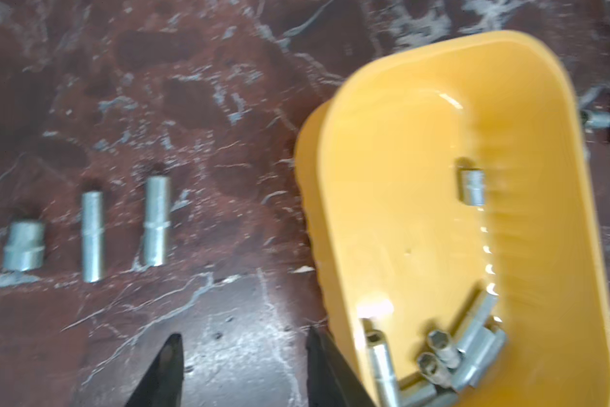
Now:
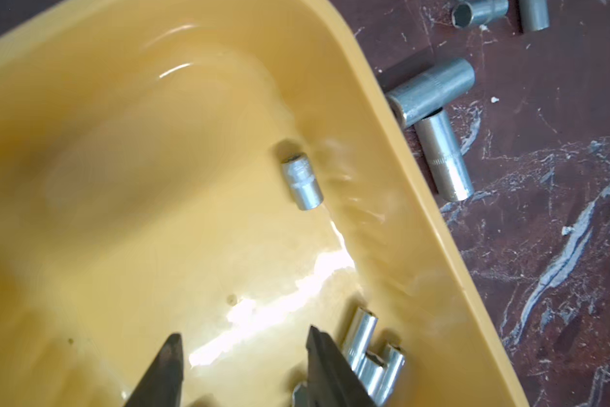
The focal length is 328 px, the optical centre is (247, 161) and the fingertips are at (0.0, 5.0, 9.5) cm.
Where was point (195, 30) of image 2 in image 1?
[455, 72]
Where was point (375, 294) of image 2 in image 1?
[498, 284]
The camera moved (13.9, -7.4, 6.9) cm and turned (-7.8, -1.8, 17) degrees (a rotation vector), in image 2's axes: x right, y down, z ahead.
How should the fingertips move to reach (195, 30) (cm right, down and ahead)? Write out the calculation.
In image 1: (455, 72)
Lens distortion: small
Corrected for the turn = (455, 72) rotated by (7.8, 1.8, -17) degrees = (438, -45)
Shift in x = 438 - 195 = 243 px
Pixels from centre = 438 - 247 = 191 px
Depth = (focal length × move right - pixels from centre × move ahead) / shift = (328 × 13.9 - 191 × 6.9) / 243 = (4559.2 - 1317.9) / 243 = 3241.3 / 243 = 13.3 cm
Right of the camera ≈ -2.1 cm
Down from the camera ≈ -5.0 cm
Offset = (right, down, depth) - fingertips = (-2.1, -5.0, 13.3) - (0.0, 5.0, 9.5) = (-2.1, -10.0, 3.8) cm
Between the fingers? no
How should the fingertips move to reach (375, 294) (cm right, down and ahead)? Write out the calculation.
In image 1: (498, 284)
Lens distortion: small
Corrected for the turn = (498, 284) rotated by (7.8, 1.8, -17) degrees = (527, 160)
Shift in x = 527 - 375 = 152 px
Pixels from centre = 527 - 247 = 280 px
Depth = (focal length × move right - pixels from centre × move ahead) / shift = (328 × 13.9 - 280 × 6.9) / 152 = (4559.2 - 1932) / 152 = 2627.2 / 152 = 17.3 cm
Right of the camera ≈ 6.8 cm
Down from the camera ≈ 6.5 cm
Offset = (right, down, depth) - fingertips = (6.8, 6.5, 17.3) - (0.0, 5.0, 9.5) = (6.8, 1.5, 7.8) cm
Between the fingers? no
